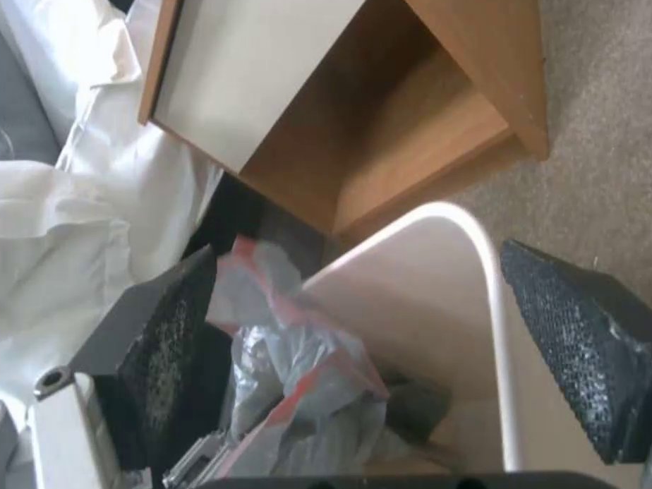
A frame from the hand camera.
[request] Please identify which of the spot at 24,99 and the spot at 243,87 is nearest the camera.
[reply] the spot at 243,87
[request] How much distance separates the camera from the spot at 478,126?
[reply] 479 millimetres
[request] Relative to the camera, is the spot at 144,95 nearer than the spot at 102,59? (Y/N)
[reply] Y
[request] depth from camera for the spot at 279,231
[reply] 796 millimetres
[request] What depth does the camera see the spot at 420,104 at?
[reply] 600 millimetres
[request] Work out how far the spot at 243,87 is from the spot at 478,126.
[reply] 328 millimetres
